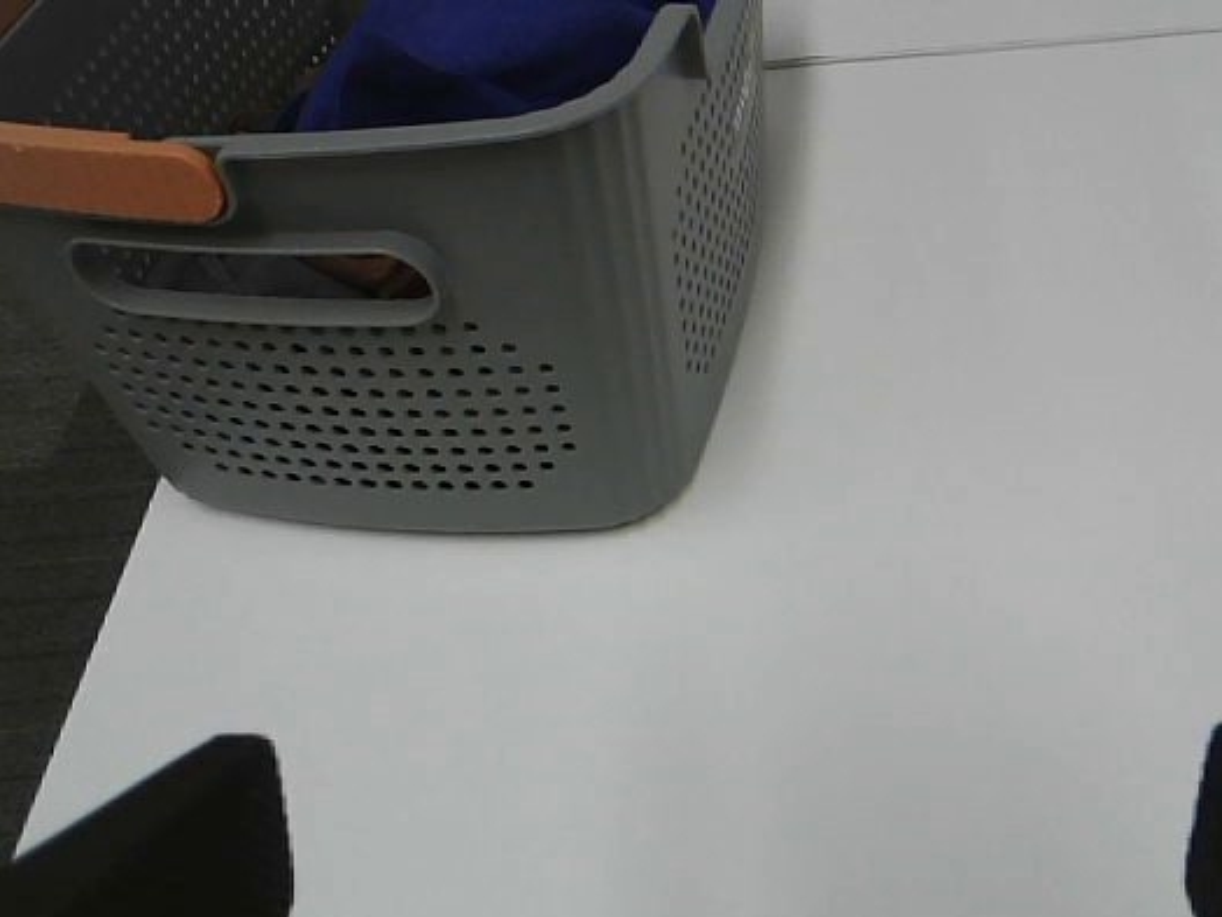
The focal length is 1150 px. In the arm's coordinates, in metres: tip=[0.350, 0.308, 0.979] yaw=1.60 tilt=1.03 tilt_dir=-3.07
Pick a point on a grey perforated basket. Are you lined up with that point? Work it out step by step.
Grey perforated basket: at (465, 351)
Spot straight below the gripper: below the image
Error right in the image ≈ -0.096 m
Error up in the image ≈ 0.225 m
Image right, in the arm's axes = (cos(yaw), sin(yaw)) = (cos(1.60), sin(1.60)) = (-0.029, 1.000)
Image up, in the arm's axes = (-sin(yaw), cos(yaw)) = (-1.000, -0.029)
Move = error right · image right + error up · image up = -0.096 · (-0.029, 1.000) + 0.225 · (-1.000, -0.029) = (-0.222, -0.103) m
Goal = tip + move = (0.350, 0.308) + (-0.222, -0.103) = (0.128, 0.205) m
Distance to move = √((-0.222)² + (-0.103)²) = 0.245 m
Lined up (within 0.02 m)? 0.245 ≥ 0.02, so no
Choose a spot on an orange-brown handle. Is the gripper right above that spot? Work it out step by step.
Orange-brown handle: at (103, 176)
Spot straight below the gripper: below the image
Error right in the image ≈ -0.181 m
Error up in the image ≈ 0.225 m
Image right, in the arm's axes = (cos(yaw), sin(yaw)) = (cos(1.60), sin(1.60)) = (-0.029, 1.000)
Image up, in the arm's axes = (-sin(yaw), cos(yaw)) = (-1.000, -0.029)
Move = error right · image right + error up · image up = -0.181 · (-0.029, 1.000) + 0.225 · (-1.000, -0.029) = (-0.220, -0.188) m
Goal = tip + move = (0.350, 0.308) + (-0.220, -0.188) = (0.130, 0.120) m
Distance to move = √((-0.220)² + (-0.188)²) = 0.289 m
Lined up (within 0.02 m)? 0.289 ≥ 0.02, so no
